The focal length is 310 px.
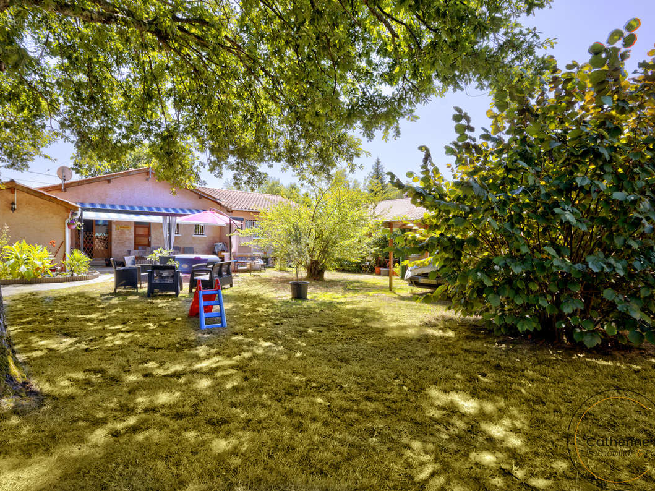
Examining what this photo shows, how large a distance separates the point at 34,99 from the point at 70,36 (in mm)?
1899

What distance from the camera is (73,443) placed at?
2.16 metres

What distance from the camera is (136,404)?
2.71 metres

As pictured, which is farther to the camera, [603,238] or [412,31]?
[412,31]

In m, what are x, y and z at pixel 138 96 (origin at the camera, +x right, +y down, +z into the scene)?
(-4.46, -3.50, 7.13)

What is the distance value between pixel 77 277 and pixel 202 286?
5584mm

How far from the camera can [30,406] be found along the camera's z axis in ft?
8.51

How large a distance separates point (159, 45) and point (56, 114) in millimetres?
3560

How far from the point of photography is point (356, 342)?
184 inches

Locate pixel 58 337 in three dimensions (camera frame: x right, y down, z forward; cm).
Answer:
(-402, 137, 450)

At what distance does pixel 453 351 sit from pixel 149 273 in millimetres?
7252

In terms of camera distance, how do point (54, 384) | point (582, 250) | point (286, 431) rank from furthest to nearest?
point (582, 250) > point (54, 384) > point (286, 431)

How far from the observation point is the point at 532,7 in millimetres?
3916

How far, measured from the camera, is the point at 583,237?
3.92 meters

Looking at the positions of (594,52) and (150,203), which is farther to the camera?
(150,203)

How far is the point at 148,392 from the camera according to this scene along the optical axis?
2.93 meters

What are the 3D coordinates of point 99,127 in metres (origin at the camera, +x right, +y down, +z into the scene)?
(-5.22, -2.70, 6.90)

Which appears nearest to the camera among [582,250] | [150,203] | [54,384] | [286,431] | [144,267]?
[286,431]

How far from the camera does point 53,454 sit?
2.03 m

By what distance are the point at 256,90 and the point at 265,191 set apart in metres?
42.9

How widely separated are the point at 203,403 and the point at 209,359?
115cm

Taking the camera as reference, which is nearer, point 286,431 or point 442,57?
point 286,431

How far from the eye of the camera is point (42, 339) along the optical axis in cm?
435
